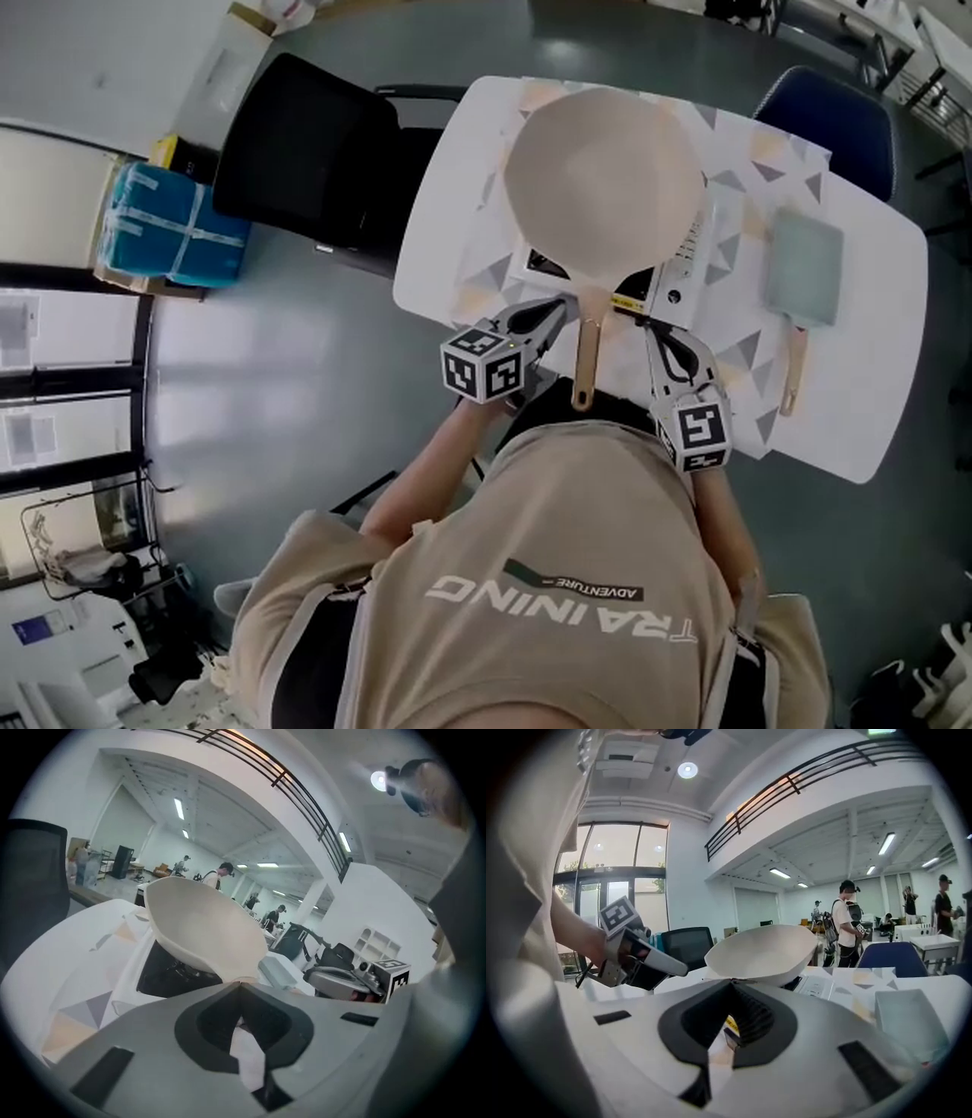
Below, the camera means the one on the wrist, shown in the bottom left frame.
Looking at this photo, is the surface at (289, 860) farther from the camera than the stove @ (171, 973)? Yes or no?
yes
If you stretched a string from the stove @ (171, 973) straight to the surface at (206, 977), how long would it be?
0.07 m
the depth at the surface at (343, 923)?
2.38 m
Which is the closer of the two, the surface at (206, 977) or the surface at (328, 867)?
the surface at (206, 977)
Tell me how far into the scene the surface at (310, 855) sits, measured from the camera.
1.97 m
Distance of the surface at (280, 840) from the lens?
2.30 m
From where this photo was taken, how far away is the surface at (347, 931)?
2.22 m
